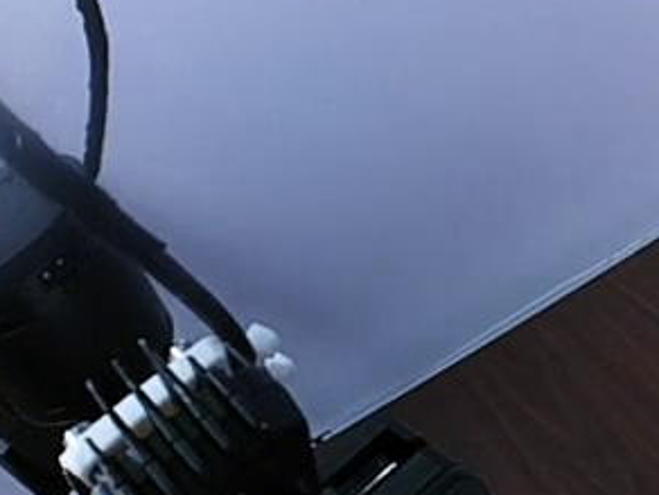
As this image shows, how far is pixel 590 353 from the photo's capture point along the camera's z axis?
63.4cm

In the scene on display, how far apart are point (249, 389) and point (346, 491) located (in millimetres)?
69

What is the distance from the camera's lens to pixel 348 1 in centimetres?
60.8

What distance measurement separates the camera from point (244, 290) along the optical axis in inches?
26.72

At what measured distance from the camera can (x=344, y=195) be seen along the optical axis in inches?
26.45

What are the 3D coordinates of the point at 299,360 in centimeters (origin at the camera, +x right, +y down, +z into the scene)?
(-3.0, 10.5, 72.0)

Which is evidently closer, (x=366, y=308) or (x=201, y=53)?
(x=201, y=53)

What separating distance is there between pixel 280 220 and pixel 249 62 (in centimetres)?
13.9

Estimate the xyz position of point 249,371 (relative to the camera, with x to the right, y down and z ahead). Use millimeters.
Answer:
(-13, 20, 121)

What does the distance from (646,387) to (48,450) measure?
1.623 ft

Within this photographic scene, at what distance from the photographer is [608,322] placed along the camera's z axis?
65.6 cm

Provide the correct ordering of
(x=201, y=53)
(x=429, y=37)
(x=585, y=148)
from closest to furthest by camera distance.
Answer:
(x=201, y=53)
(x=429, y=37)
(x=585, y=148)

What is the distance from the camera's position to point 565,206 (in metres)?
0.73

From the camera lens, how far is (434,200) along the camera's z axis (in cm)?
69.6

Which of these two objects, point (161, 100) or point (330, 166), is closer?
point (161, 100)

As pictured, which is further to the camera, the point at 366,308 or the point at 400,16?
the point at 366,308

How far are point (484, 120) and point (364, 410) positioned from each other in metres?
0.30

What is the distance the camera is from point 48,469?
230 mm

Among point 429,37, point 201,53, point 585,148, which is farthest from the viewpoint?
point 585,148

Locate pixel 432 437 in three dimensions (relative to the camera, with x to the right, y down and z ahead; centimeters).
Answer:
(8.6, 16.4, 64.7)

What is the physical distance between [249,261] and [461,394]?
0.22 meters

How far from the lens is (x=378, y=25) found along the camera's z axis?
62.2 cm

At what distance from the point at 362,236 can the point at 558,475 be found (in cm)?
27.3
